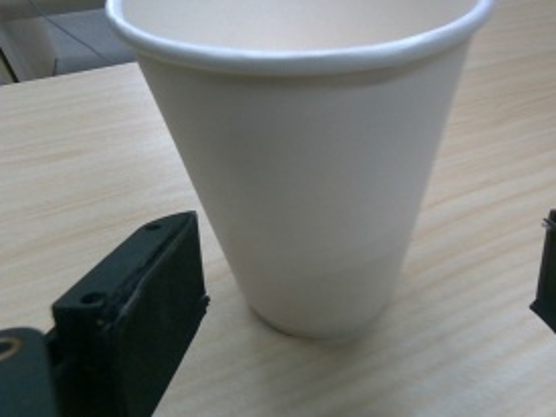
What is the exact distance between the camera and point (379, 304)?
148 mm

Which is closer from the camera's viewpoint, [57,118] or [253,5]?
[253,5]

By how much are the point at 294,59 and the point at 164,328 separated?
0.053 metres

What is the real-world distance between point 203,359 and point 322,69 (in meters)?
0.113

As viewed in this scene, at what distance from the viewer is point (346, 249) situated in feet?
0.377

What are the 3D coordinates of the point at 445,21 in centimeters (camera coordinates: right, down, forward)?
(4.4, -4.9, 11.0)

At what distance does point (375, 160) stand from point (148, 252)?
4.8cm

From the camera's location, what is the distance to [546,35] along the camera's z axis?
32.4 centimetres

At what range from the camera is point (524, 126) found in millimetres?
234

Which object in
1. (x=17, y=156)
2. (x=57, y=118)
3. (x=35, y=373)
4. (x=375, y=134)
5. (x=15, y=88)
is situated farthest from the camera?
(x=15, y=88)

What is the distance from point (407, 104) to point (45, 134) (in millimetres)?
245

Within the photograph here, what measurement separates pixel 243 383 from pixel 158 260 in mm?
79

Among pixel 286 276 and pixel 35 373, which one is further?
pixel 286 276

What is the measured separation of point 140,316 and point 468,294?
127 mm

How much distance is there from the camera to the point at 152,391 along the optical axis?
0.079 meters

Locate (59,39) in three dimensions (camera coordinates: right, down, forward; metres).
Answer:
(-0.880, -0.691, 1.910)

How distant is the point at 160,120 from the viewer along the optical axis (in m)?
0.271

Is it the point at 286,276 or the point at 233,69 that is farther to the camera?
the point at 286,276

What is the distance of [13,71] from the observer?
1.457m

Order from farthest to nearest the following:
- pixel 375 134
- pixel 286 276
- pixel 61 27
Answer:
1. pixel 61 27
2. pixel 286 276
3. pixel 375 134

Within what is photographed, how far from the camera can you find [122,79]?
316 millimetres

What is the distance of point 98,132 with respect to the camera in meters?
0.268

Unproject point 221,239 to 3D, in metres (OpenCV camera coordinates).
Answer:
(-0.016, 0.009, 0.133)
